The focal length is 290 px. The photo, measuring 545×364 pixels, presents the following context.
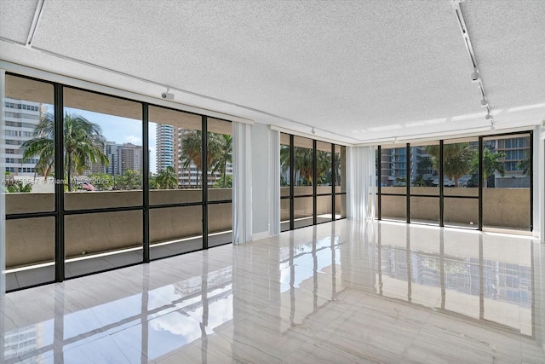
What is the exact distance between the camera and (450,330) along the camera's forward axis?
2.72 metres

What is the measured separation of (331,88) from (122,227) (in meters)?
5.04

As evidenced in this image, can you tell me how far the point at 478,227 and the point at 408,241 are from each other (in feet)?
10.3

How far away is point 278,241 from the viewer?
266 inches

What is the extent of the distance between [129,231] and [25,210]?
6.12ft

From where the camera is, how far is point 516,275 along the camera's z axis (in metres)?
4.31

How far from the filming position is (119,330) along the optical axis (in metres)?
2.74

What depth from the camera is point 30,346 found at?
2475 mm

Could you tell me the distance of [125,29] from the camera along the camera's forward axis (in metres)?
2.75

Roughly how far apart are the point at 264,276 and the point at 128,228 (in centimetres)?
355

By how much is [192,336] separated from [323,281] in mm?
2038

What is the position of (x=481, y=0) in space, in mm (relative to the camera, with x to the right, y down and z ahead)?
(1646, -1428, 2254)

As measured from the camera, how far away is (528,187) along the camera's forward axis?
8070 millimetres

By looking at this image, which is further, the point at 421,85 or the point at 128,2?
the point at 421,85

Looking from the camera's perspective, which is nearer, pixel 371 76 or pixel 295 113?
pixel 371 76

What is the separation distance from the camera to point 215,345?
8.17 ft

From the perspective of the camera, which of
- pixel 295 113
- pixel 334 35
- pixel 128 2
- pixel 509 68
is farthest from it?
pixel 295 113

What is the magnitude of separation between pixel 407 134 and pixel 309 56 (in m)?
6.50

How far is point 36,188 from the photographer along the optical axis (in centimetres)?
423

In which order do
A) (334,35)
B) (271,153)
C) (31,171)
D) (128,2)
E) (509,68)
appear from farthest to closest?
1. (271,153)
2. (31,171)
3. (509,68)
4. (334,35)
5. (128,2)

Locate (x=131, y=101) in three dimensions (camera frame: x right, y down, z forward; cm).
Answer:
(-248, -142, 504)

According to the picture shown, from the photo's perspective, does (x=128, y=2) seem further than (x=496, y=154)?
No

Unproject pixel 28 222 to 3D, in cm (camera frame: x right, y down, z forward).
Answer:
(-419, 70, 492)
